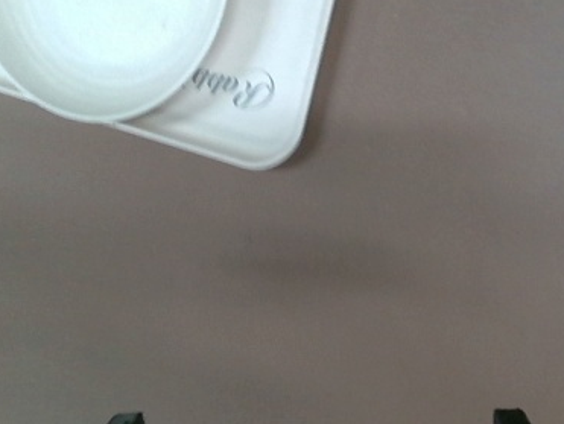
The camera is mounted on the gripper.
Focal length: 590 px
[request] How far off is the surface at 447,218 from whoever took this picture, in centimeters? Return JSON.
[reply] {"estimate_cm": 35.7}
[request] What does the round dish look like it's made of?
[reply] It looks like smooth white plastic or a similar glossy material.
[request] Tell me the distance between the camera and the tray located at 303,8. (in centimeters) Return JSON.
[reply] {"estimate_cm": 36.4}
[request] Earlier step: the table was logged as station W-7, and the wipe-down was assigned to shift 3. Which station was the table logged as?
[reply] The table was logged as station W-7.
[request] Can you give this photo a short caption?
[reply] A white round dish rests on a white tray in the corner of a plain brown surface.
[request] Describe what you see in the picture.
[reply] A pale tray with dark decorative lettering and a round white dish on top sits at the upper left of a mostly empty brownish surface, with two dark gripper tips just showing at the bottom edge.
